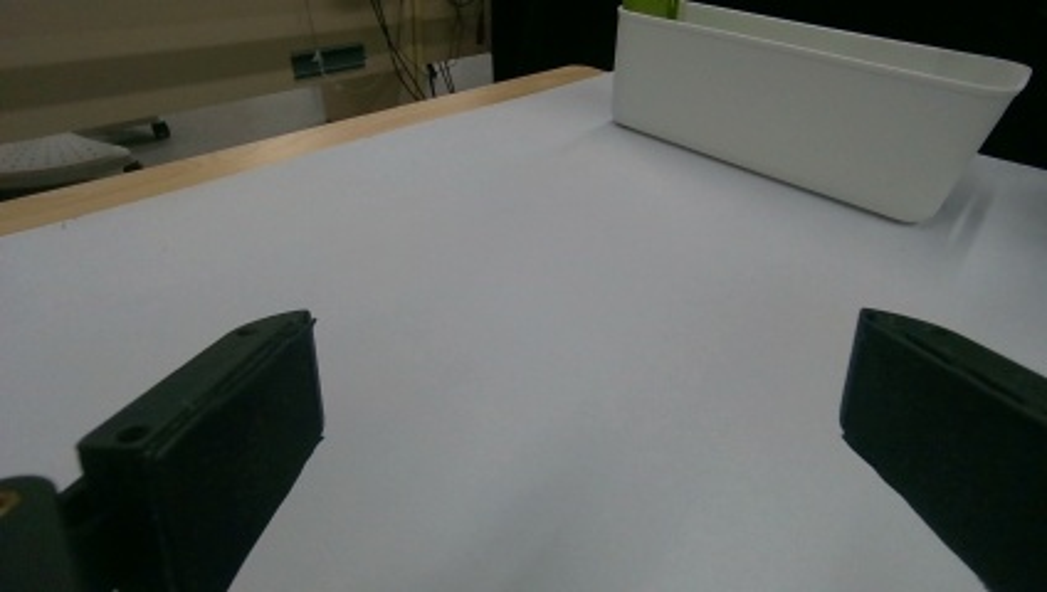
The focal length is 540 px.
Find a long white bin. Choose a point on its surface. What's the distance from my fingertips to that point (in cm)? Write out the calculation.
Where the fingertips would meet: at (570, 331), depth ≈ 11.4 cm
Long white bin: at (816, 112), depth ≈ 36.4 cm
Ahead = object depth - fingertip depth = 36.4 - 11.4 = 25.0 cm
Right of the fingertips ≈ 18.9 cm
Down from the fingertips ≈ -13.3 cm
Total distance = sqrt(ahead^2 + right^2 + down^2) = sqrt(25.0^2 + 18.9^2 + (-13.3)^2) = 34.0 cm
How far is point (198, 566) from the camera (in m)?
0.062
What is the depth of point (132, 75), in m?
1.165
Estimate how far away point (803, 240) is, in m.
0.342
